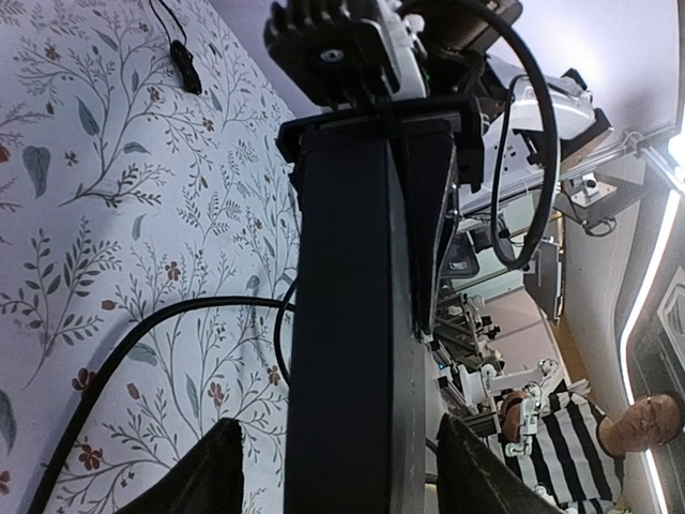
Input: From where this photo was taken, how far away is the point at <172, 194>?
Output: Close to 25.9 cm.
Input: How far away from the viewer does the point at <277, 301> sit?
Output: Roughly 33.6 cm from the viewpoint.
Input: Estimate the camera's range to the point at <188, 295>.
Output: Looks like 23.9 cm.
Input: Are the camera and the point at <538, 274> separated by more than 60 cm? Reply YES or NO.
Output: YES
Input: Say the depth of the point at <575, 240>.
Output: It's 430.8 cm away.
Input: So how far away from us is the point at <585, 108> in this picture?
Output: I'd estimate 32.0 cm.
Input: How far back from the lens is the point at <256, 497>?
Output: Looks like 21.0 cm.
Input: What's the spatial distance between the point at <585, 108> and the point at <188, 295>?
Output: Straight line: 43.0 cm.
